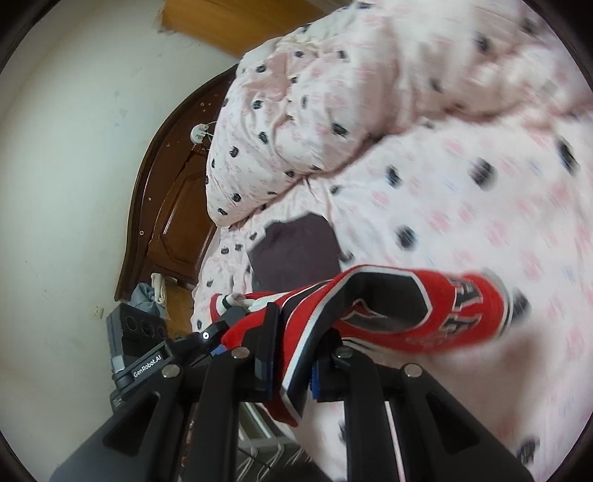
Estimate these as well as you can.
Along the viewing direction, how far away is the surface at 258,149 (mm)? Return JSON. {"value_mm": 516}
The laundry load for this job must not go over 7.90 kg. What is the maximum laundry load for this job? 7.90 kg
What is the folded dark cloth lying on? The printed bedding
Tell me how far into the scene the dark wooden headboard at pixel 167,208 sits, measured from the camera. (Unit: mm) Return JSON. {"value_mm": 1150}
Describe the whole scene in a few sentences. A gripper is over a bed, with a red, black and white piece of clothing at its jaws. A folded dark cloth lies nearby, and bulky bedding is bunched up further back. Dark carved wood stands against a pale wall on the left.
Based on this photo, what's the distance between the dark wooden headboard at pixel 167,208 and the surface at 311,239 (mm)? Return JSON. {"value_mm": 1093}
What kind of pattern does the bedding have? Small black and pink printed motifs on a pale background
